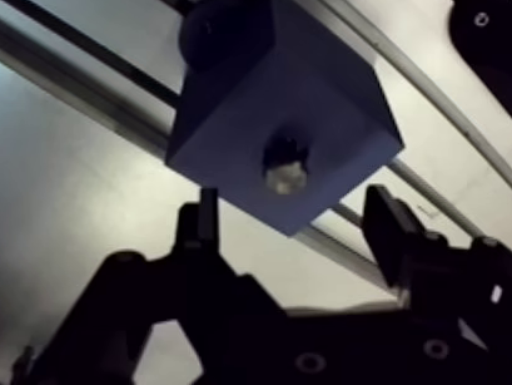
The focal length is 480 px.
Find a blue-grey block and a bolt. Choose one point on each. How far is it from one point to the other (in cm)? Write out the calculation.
Blue-grey block: at (272, 89), depth ≈ 18.1 cm
Bolt: at (286, 168), depth ≈ 18.8 cm
Difference across the image ≈ 3.1 cm
Depth difference = 18.8 − 18.1 = 0.7 cm
Distance = √(difference across the image² + depth difference²) = √(3.1² + 0.7²) = 3.2 cm
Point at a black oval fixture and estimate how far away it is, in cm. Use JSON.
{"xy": [507, 55], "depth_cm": 21.8}
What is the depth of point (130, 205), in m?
0.311
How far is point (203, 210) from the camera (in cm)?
15.4
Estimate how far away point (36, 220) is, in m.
0.327
